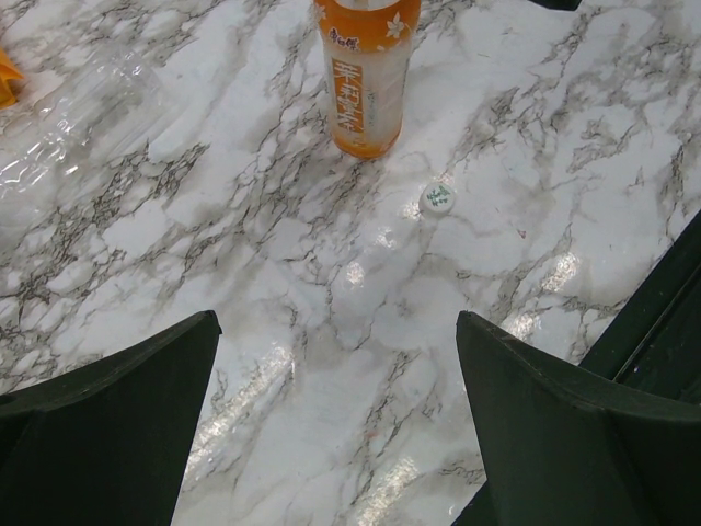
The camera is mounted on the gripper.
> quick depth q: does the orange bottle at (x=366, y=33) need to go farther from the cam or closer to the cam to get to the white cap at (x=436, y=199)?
Farther.
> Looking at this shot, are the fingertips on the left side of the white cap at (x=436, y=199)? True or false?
True.
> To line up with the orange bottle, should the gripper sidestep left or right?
Right.
